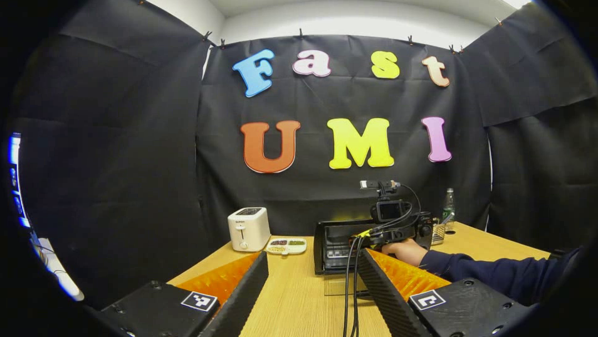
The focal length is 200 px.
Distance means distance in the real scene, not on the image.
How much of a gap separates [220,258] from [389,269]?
66.8 centimetres

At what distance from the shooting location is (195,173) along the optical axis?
1006 mm

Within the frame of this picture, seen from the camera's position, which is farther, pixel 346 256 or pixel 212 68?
pixel 212 68

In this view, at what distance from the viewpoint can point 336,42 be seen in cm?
108.7

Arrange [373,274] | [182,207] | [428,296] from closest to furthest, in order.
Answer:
[428,296] < [373,274] < [182,207]

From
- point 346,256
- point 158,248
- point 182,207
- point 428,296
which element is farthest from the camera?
point 182,207

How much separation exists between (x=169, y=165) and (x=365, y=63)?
4.266ft

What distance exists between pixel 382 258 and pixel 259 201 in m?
0.933

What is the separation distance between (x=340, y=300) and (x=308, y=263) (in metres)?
0.223

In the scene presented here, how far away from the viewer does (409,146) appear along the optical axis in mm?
967

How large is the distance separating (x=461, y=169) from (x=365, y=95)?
2.533 feet

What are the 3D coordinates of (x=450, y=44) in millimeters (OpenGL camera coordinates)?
(1226, 1188, -976)

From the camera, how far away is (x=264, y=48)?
111.6 centimetres

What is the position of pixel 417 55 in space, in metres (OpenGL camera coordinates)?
(0.801, 0.895, -0.994)

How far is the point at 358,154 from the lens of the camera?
99.4 cm

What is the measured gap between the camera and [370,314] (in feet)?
0.956

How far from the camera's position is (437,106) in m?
0.951

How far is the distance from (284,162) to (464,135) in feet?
3.668

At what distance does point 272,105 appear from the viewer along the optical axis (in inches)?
42.02

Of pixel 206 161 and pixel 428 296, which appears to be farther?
pixel 206 161

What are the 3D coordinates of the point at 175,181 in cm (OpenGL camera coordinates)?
(-62.1, -7.4, -86.3)

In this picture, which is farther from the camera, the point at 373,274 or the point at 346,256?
the point at 346,256

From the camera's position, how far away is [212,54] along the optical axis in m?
1.088
